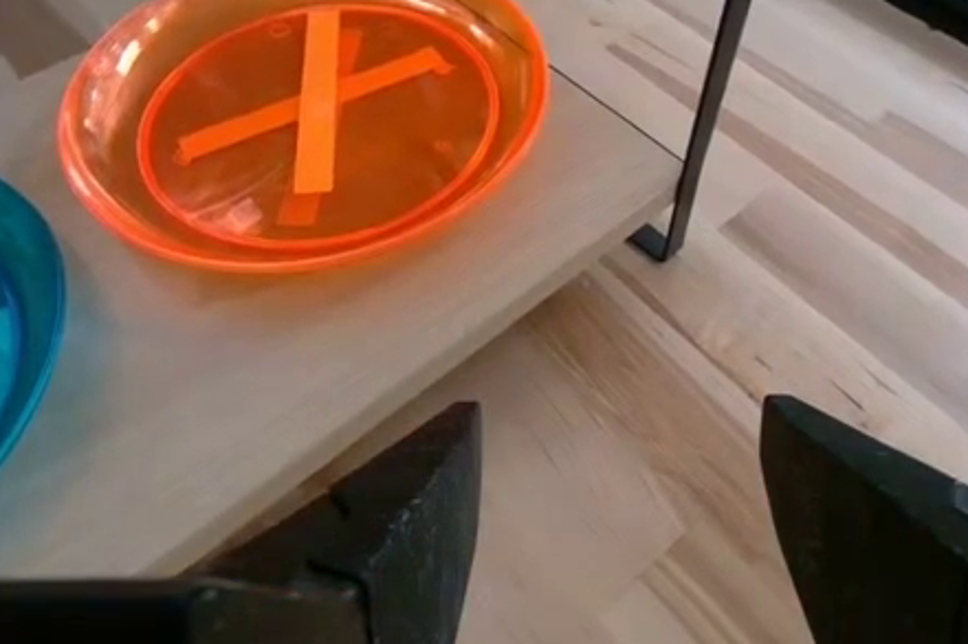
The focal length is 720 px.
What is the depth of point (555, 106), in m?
0.255
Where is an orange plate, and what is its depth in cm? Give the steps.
Position in the image: (306, 104)
Edge pixels: (67, 168), (543, 50)
Apparent span = √((543 - 67)² + (168 - 50)²) = 490 px
Actual span ≈ 15.3 cm
Depth = focal length × actual span / apparent span = 720 × 15.3 / 490 = 22.5 cm
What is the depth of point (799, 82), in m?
0.336
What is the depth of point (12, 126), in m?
0.246
